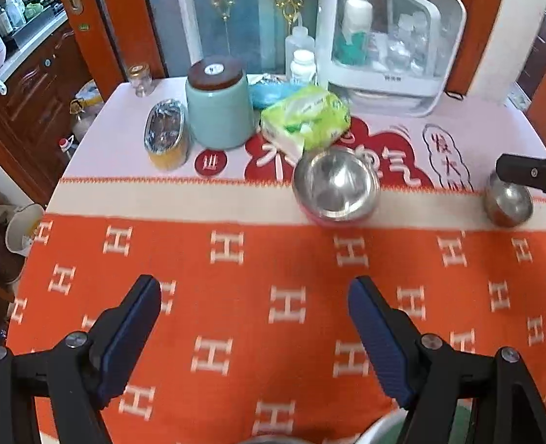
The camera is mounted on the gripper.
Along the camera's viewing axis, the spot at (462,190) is 468 mm out.
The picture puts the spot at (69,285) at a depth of 375 mm.
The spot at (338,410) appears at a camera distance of 307 mm.
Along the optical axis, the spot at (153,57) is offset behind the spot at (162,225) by 154 mm.
